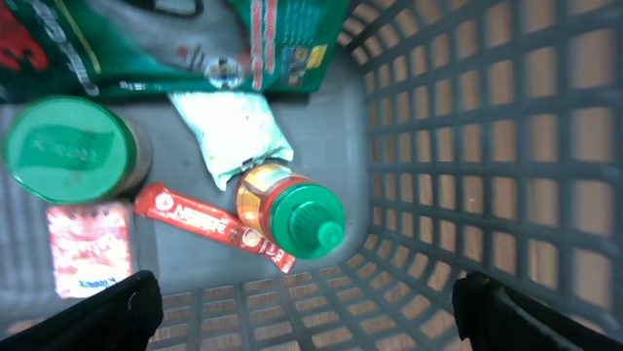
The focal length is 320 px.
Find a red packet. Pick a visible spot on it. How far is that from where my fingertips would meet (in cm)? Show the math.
Where the fingertips would meet: at (309, 288), depth ~ 9.5 cm
Red packet: at (163, 205), depth ~ 27.6 cm
Forward = object depth - fingertip depth = 27.6 - 9.5 = 18.1 cm
Right of the fingertips ~ -13.0 cm
Down from the fingertips ~ -0.8 cm
Total distance = sqrt(forward**2 + right**2 + down**2) = sqrt(18.1**2 + (-13.0)**2 + (-0.8)**2) = 22.3 cm
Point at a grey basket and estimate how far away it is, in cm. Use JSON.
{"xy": [492, 73], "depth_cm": 18.8}
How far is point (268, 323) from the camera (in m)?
0.23
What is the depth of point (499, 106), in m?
0.19
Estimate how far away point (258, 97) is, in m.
0.28
